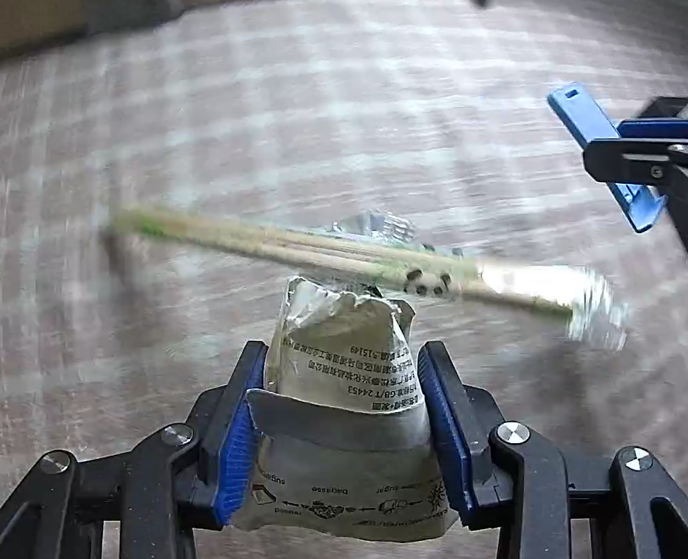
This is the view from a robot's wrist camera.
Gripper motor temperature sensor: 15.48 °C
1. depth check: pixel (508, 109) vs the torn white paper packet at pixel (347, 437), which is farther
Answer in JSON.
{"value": "pixel (508, 109)"}
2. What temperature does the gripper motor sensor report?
15.48 °C
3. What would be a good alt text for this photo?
A black and blue gripper holds a crumpled, printed packet above a checked cloth.
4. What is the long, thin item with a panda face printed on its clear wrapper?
Wrapped wooden chopsticks
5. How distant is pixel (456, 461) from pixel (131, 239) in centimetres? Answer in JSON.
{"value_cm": 18.2}
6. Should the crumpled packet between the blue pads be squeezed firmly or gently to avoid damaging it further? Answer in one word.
Gently
